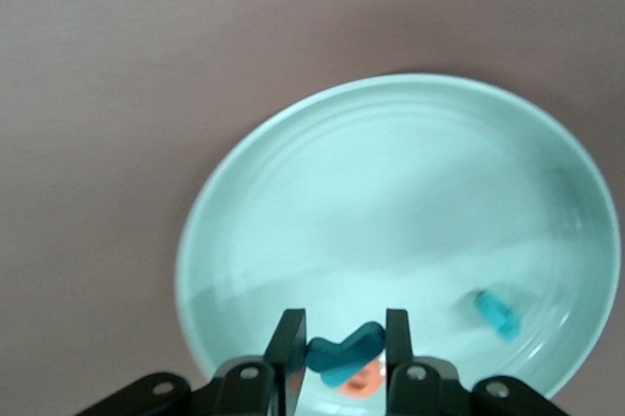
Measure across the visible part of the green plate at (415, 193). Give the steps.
Physical size ≈ 18.7 cm
Edge pixels: (190, 216), (618, 243)
Size in the image = sqrt((618 - 190)^2 + (243 - 216)^2) = 429 px
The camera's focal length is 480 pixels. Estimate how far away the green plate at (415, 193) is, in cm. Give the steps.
Depth = focal length * physical size / size in the image = 480 * 18.7 / 429 = 20.9 cm
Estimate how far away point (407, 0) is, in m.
0.197
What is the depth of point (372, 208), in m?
0.222
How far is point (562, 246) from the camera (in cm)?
23.1
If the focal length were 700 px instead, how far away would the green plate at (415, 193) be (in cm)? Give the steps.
Depth = focal length * physical size / size in the image = 700 * 18.7 / 429 = 30.5 cm
